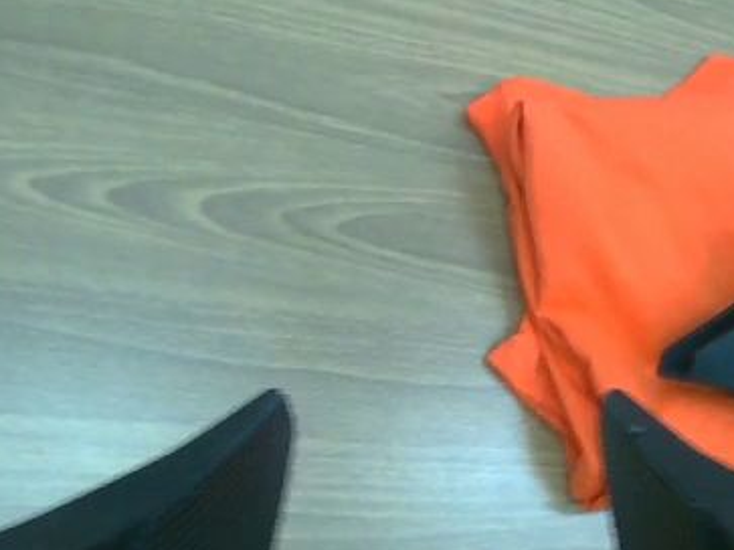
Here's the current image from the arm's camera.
(1) How far are the gripper fingertips from the pinched orange cloth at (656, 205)? Answer in centimeters. Format: JSON
Solution: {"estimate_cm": 24.8}
